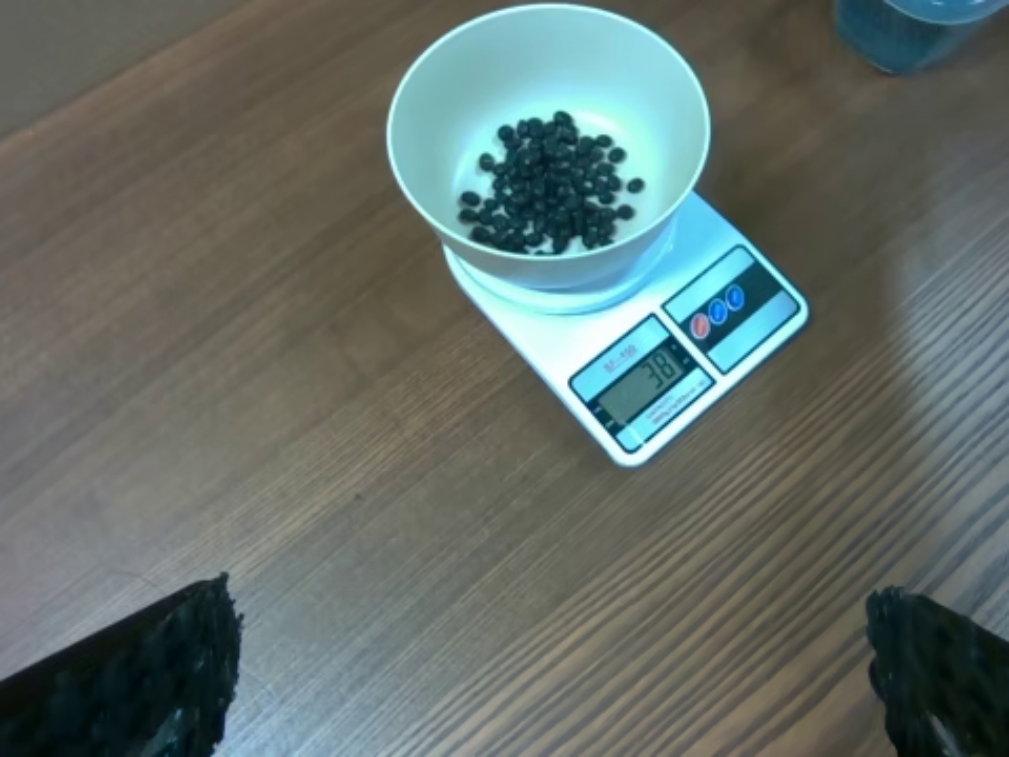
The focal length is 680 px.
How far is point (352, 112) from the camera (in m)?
0.486
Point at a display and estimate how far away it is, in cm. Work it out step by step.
Location: (659, 371)
Endpoints: (609, 412), (675, 356)
Size in the image = √((675 - 609)² + (412 - 356)²) = 87 px
Real size ≈ 5.1 cm
Distance from the camera = focal length × real size / size in the image = 680 × 5.1 / 87 = 39.9 cm
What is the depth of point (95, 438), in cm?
40.4
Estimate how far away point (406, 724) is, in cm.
34.8
